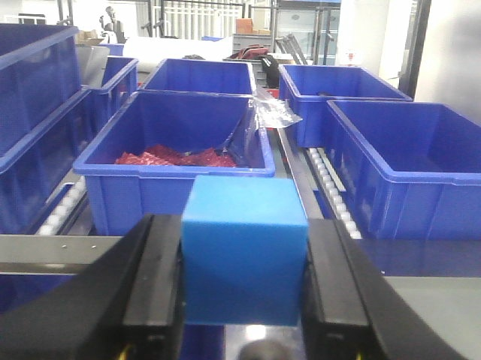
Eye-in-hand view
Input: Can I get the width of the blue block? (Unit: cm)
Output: 3.3
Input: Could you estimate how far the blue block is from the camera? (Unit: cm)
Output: 10.0
